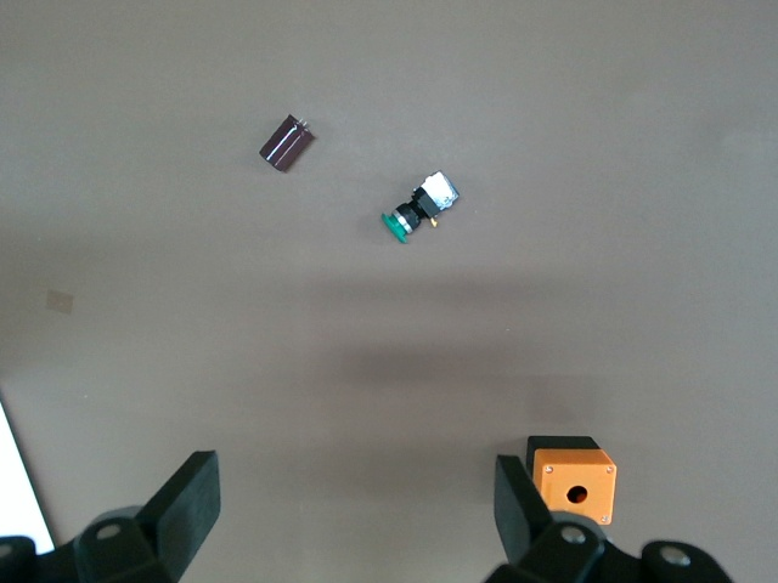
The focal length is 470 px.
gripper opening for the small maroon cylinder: 3.0 cm.
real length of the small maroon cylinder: 5.4 cm.
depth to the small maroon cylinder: 47.1 cm.
